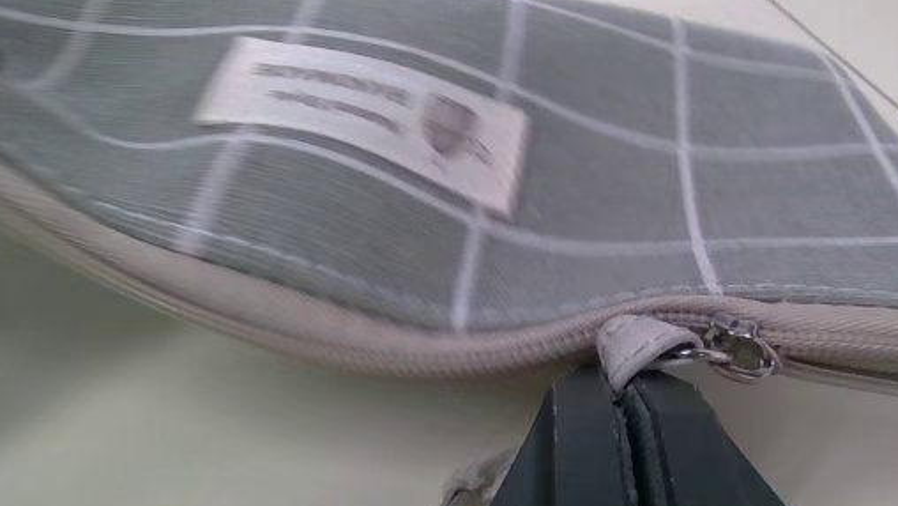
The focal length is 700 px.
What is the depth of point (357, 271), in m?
0.098
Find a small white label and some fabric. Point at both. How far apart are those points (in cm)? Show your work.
Small white label: pixel (442, 131), depth ~ 12.1 cm
Fabric: pixel (706, 161), depth ~ 13.7 cm
Difference across the image ~ 4.9 cm
Depth difference = 13.7 - 12.1 = 1.6 cm
Distance = sqrt(difference across the image**2 + depth difference**2) = sqrt(4.9**2 + 1.6**2) = 5.2 cm
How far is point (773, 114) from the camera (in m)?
0.152
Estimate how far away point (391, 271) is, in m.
0.100
